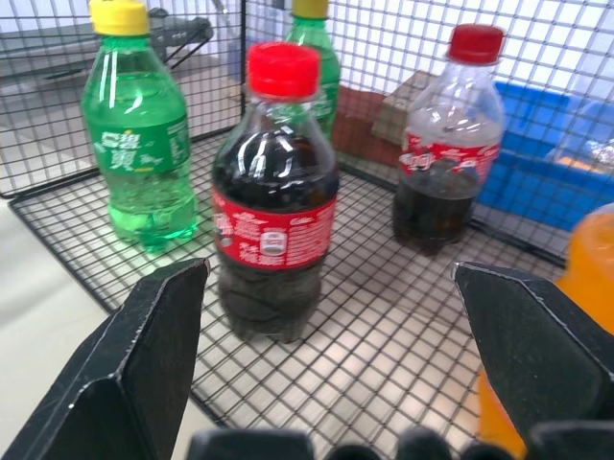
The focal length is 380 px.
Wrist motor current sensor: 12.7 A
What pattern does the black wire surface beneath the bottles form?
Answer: A grid of small squares
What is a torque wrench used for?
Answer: A torque wrench is used to tighten a nut or bolt to a specific torque.
What is the distance between the camera and the cola bottle at (276, 219)? Tell me briefly.
Answer: The depth is 7.3 inches.
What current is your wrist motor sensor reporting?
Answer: The wrist motor current sensor reads 12.7 A.
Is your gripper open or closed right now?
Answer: Open
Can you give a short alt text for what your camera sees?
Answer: A robot gripper faces several soft drink bottles standing on a black wire mesh rack.
